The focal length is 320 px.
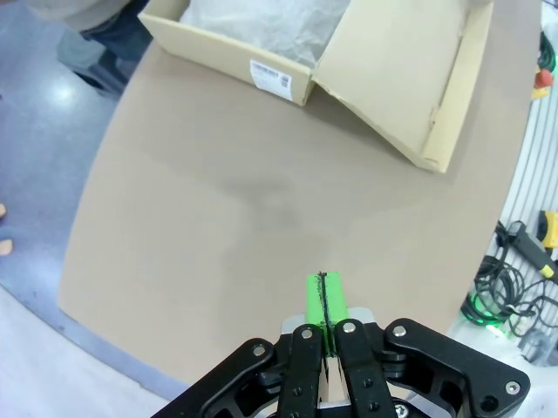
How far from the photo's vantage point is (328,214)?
41.9 cm

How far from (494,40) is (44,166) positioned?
6.177 feet

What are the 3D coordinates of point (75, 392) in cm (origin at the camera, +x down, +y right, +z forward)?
(108.2, -125.3, 141.2)

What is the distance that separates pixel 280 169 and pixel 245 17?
0.199 meters

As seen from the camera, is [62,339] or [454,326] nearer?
[454,326]

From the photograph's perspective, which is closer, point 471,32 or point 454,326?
point 471,32

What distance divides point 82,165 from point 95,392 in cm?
129.1

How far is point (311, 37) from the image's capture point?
13.09 inches

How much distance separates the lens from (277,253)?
42.2 centimetres

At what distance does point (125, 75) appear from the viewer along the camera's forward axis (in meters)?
1.027

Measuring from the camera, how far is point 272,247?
16.59 inches

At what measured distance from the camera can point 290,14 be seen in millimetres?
312

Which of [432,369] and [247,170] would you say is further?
[247,170]

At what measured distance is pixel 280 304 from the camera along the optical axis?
427 mm

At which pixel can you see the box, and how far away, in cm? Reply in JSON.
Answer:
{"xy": [228, 57], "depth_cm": 32.8}

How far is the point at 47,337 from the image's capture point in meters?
1.397

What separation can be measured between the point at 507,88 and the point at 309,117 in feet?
1.164

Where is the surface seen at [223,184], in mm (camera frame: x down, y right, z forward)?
(-40, -77, 415)
